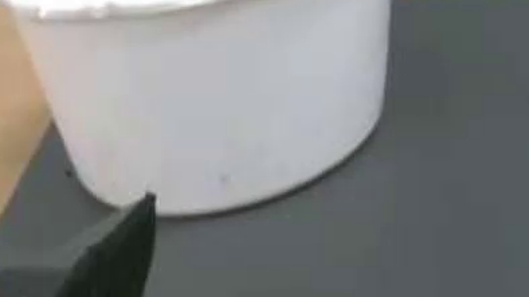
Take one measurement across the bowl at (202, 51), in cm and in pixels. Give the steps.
Physical size ~ 17.7 cm
Edges: (40, 83), (389, 15)
Size in the image = sqrt((389 - 40)**2 + (83 - 15)**2) = 356 px
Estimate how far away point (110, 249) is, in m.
0.108
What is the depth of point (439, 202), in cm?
32.3
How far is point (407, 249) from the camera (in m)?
0.298
